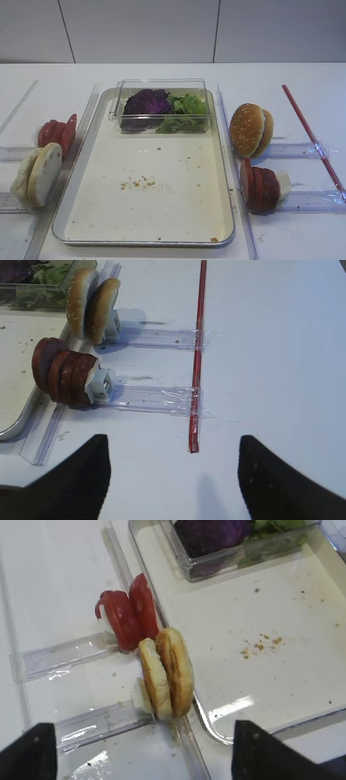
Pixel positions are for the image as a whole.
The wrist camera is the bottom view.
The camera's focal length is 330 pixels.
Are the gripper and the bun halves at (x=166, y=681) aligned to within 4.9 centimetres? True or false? False
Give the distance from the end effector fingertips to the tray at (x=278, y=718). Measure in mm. 302 millimetres
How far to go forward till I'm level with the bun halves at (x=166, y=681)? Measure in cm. 18.5 centimetres
